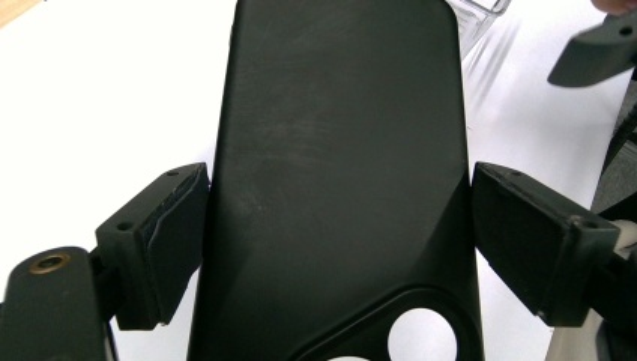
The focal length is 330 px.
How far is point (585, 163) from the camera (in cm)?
29.5
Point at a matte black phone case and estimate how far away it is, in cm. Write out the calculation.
Pixel: (338, 242)
Edges: (212, 180), (467, 180)
Span in the image = 467 - 212 = 255 px
Physical span ~ 7.1 cm
Distance = focal length * physical span / span in the image = 330 * 7.1 / 255 = 9.2 cm
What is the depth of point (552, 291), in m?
0.064
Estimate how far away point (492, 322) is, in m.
0.233
